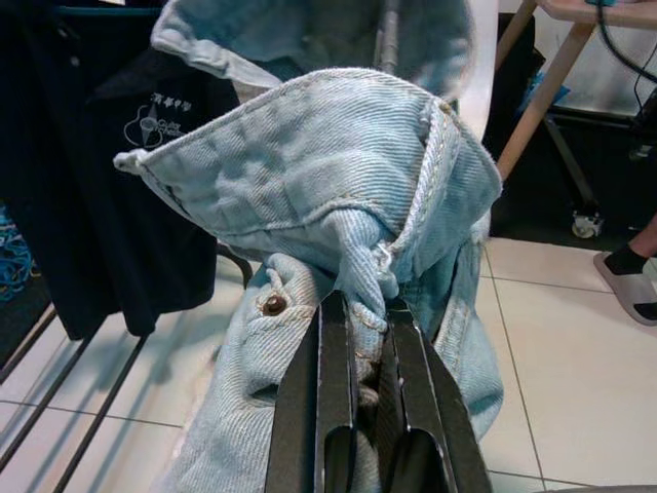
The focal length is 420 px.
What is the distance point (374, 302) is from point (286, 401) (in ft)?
0.094

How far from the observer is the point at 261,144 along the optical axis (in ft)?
0.406

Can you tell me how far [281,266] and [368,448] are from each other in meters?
0.057

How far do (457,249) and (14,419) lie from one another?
1021 millimetres

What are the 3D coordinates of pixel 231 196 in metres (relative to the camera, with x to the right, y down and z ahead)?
(-0.034, -0.016, 0.140)

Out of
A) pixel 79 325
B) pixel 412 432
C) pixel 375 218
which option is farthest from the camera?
pixel 79 325

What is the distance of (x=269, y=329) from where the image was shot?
10.9 cm

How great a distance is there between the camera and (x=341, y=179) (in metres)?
0.108

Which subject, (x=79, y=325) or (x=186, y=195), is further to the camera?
(x=79, y=325)

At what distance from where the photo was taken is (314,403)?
0.071 m

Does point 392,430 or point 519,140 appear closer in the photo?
point 392,430

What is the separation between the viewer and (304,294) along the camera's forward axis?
0.113 m

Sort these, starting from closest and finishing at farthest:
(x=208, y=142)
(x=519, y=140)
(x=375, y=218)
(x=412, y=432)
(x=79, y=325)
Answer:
(x=412, y=432)
(x=375, y=218)
(x=208, y=142)
(x=79, y=325)
(x=519, y=140)

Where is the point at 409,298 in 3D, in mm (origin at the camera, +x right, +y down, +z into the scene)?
(23, 15, 121)

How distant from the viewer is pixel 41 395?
0.857 m

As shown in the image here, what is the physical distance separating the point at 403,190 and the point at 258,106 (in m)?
0.053

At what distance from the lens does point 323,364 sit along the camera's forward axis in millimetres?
77

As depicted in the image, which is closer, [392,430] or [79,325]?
[392,430]

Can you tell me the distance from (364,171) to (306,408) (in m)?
0.057

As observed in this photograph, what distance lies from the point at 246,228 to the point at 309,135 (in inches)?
1.79

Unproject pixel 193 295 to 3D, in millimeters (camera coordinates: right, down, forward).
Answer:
(-282, 103, 849)

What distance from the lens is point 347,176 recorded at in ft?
0.350

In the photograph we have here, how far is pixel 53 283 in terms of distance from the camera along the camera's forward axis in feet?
2.191
